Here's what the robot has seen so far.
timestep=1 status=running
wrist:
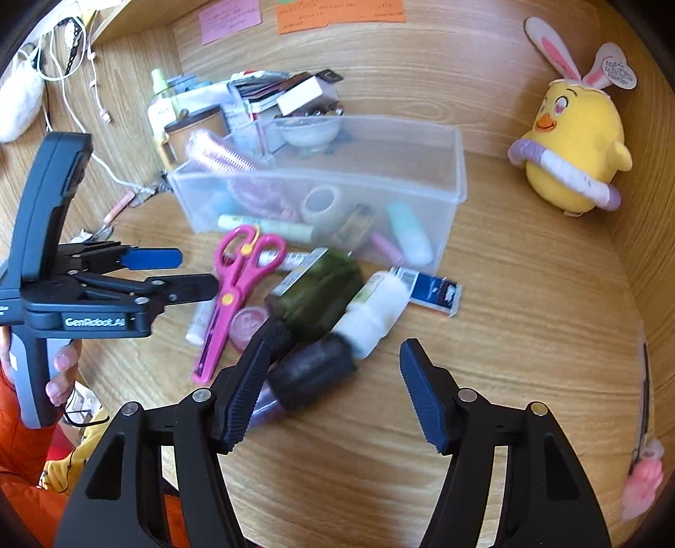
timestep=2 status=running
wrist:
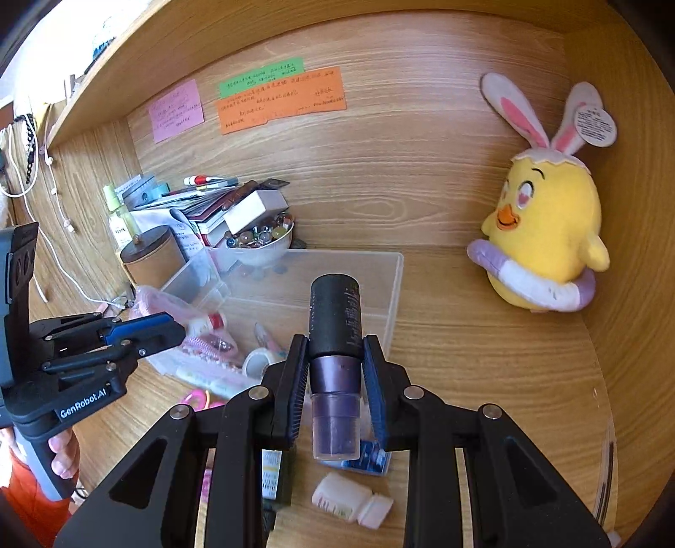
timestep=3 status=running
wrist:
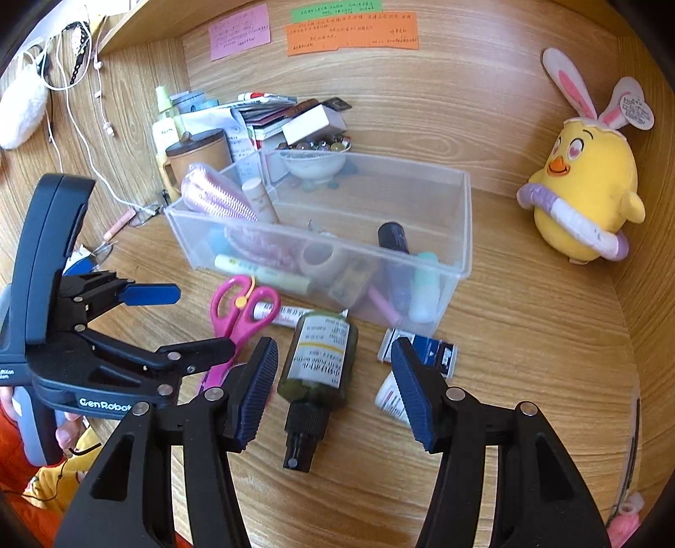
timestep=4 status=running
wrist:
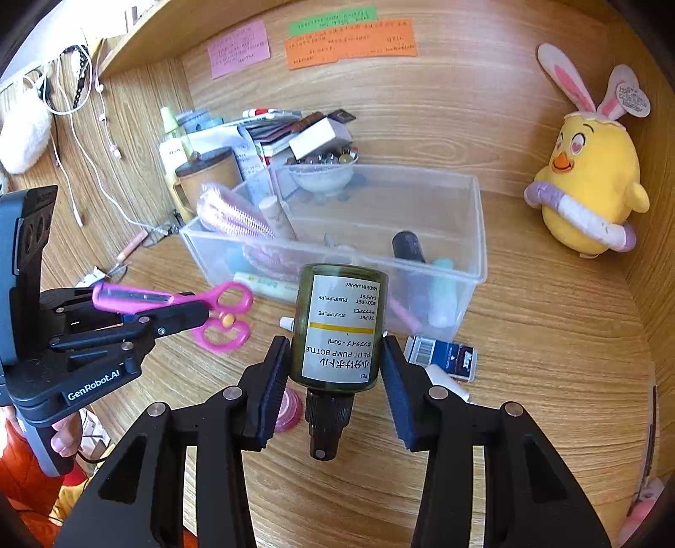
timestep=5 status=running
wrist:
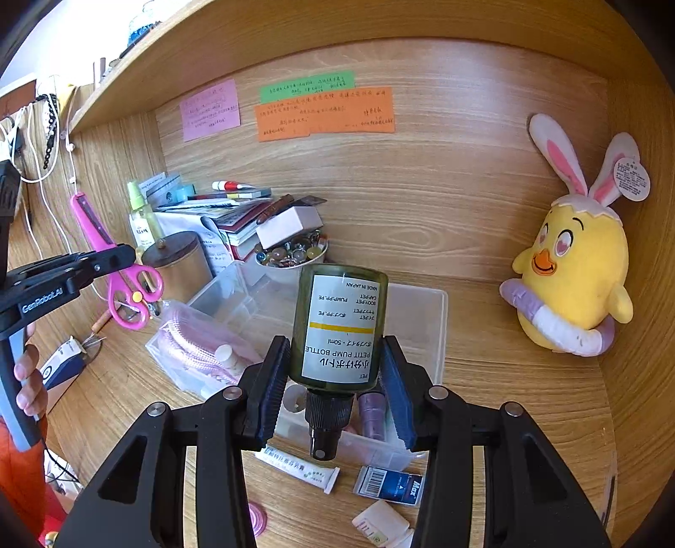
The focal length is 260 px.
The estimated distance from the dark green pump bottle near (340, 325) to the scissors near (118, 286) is 19.1 centimetres.
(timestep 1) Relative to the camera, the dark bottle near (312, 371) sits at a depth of 12.5 centimetres.
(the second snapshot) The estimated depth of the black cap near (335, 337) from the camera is 11.1 centimetres.
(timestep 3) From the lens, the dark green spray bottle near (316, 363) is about 13.3 centimetres away.
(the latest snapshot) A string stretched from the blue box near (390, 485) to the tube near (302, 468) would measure 7.2 centimetres.
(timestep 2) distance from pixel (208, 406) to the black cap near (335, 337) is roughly 16.6 centimetres
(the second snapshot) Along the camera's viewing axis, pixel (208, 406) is 19.7 centimetres out.
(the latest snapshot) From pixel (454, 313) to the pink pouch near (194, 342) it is 29.7 centimetres.
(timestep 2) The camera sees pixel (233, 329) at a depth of 30.4 centimetres.
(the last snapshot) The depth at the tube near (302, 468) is 17.1 centimetres.
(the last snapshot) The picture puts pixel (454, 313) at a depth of 31.1 centimetres.
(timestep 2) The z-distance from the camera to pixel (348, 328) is 11.5 centimetres.
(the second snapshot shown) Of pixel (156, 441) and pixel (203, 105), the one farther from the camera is pixel (203, 105).
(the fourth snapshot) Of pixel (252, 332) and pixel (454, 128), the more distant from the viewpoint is pixel (454, 128).
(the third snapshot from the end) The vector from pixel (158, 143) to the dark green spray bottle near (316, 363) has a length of 45.2 centimetres.
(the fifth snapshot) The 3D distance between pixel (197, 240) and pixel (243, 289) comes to 9.4 centimetres.
